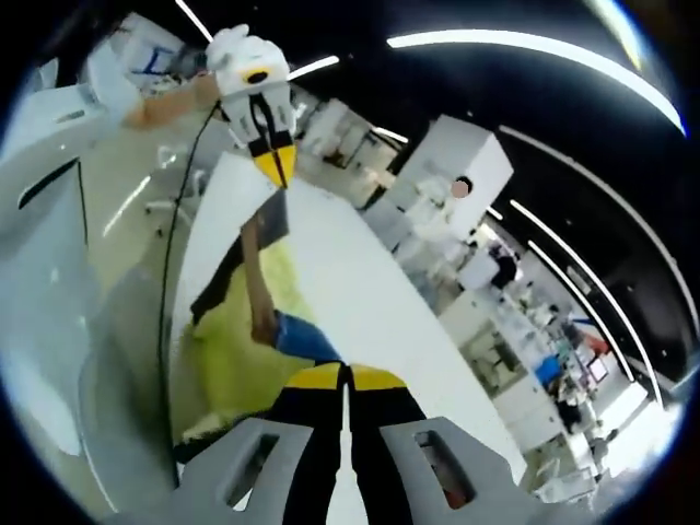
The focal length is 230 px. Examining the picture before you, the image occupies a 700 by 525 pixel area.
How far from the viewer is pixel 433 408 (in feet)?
2.046

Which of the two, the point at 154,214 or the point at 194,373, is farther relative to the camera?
the point at 154,214

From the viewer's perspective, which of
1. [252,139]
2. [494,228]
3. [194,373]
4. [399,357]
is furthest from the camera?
[494,228]

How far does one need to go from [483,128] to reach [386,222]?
199.3cm

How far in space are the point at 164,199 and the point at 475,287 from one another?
3198mm

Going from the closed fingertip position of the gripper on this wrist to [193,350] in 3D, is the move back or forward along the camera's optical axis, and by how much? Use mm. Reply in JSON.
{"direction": "forward", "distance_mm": 256}

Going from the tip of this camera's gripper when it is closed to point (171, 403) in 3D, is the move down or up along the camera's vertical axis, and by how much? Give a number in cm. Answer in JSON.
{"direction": "down", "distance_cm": 19.6}

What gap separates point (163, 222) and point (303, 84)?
18.805 feet

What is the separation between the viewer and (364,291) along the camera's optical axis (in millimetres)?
993

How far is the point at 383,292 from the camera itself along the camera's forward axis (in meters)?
1.078

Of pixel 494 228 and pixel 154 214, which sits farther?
pixel 494 228

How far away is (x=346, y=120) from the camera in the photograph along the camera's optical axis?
5.691 m

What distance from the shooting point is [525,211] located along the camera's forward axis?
3.968m

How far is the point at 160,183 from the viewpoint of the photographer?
1.265m

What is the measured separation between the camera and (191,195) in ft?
4.545

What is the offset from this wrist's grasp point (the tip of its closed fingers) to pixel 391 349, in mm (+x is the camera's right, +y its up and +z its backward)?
(146, -250, -643)

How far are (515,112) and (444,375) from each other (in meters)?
3.037

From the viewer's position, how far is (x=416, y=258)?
10.151 ft

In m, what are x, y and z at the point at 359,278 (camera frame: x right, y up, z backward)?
(0.059, -0.070, -1.060)

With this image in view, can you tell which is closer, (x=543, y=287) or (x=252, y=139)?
(x=252, y=139)

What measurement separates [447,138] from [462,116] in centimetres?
70.6

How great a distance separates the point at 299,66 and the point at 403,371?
6.444 meters

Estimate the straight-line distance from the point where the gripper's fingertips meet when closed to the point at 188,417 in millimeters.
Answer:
393

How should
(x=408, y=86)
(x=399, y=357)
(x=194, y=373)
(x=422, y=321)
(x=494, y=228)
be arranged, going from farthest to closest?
(x=494, y=228), (x=408, y=86), (x=422, y=321), (x=399, y=357), (x=194, y=373)

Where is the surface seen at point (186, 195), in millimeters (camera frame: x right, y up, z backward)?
(-1187, 504, -1380)

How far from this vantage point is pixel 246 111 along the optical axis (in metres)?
0.204

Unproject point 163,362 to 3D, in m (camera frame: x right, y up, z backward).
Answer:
(-0.357, -0.195, -0.318)
